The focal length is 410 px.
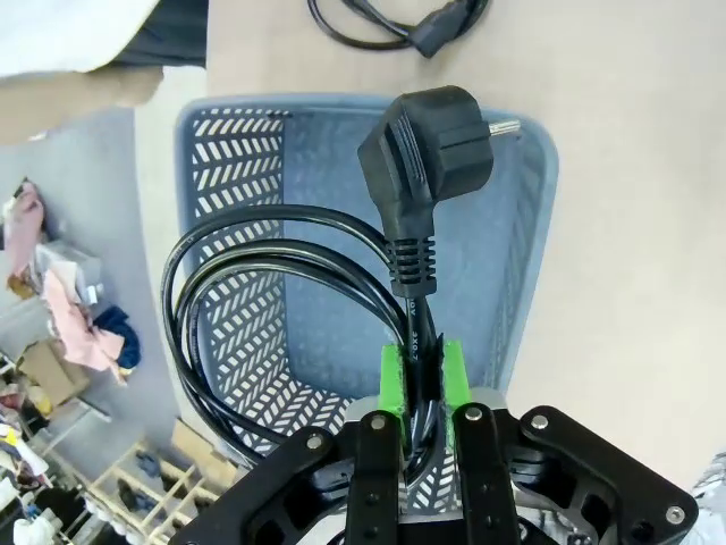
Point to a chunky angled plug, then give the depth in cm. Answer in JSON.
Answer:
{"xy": [437, 159], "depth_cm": 11.7}

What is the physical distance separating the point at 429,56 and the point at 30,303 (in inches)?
125.45

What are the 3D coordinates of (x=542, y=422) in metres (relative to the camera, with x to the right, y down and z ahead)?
(0.048, 0.039, 0.099)

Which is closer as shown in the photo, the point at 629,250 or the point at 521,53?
the point at 521,53

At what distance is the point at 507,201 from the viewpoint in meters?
0.299

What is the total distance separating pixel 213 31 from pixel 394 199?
0.328 metres

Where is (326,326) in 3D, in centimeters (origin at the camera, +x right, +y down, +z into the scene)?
(-3.8, 4.7, 40.5)

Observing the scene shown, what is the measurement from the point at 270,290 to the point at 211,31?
0.852 ft

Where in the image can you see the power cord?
(416, 324)

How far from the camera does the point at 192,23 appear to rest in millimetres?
371

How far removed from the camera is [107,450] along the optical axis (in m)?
3.141

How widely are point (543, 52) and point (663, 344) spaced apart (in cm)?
26.5

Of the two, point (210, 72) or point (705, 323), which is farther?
point (210, 72)

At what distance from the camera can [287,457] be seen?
96mm

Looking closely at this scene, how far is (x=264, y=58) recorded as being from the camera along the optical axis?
1.052ft

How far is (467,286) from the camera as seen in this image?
0.337 meters

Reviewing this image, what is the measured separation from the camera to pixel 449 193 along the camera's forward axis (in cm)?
12.6

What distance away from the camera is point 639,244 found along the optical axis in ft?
0.907

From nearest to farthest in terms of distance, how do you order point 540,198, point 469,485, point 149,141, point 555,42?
point 469,485, point 540,198, point 555,42, point 149,141
